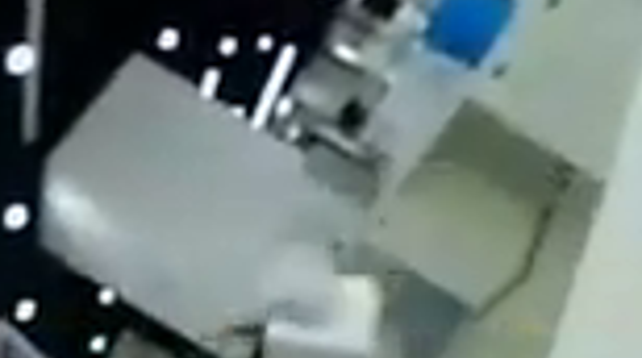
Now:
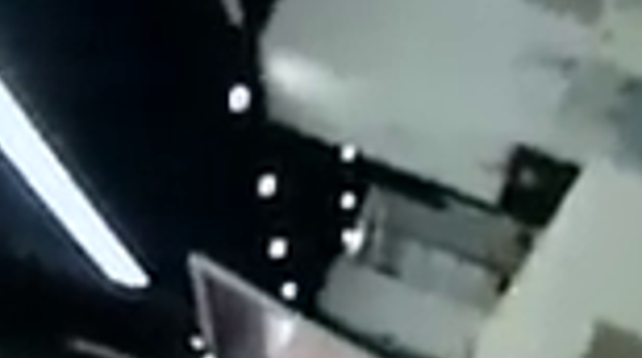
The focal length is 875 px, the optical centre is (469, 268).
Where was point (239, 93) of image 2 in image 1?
[16, 212]
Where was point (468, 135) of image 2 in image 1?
[228, 297]
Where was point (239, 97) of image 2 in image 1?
[16, 216]
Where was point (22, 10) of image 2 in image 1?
out of view
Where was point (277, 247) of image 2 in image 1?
out of view
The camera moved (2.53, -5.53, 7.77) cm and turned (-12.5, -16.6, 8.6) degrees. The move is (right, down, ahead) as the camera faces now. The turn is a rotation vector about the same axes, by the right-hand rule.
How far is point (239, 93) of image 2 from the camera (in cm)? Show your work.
In image 1: (16, 212)
Lens distortion: too large to triangulate
Depth by eye ~ 505.5 cm
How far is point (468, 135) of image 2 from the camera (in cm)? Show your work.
In image 1: (228, 297)
Lens distortion: too large to triangulate
Depth by eye ~ 471.7 cm
